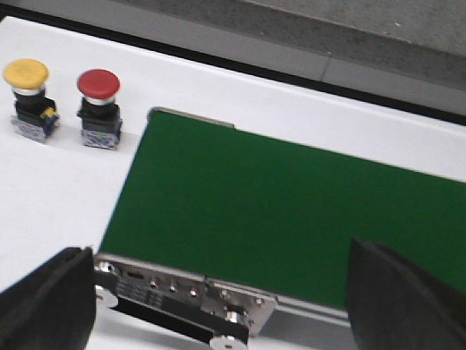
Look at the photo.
Input: If the yellow button located at (x=26, y=73) were knocked straight sideways toward the farther of the photo's left and right edges, which edge would it head for, left or right?
Output: Right.
Input: Scanning sideways across the image, starting from which edge, right or left, would the red button located at (x=97, y=83) turn up sooner?
Output: Left.
Input: If this image were shown on a transparent display and viewed from its front, is the red button located at (x=97, y=83) to the left or right of the yellow button located at (x=26, y=73)?
Output: Right.
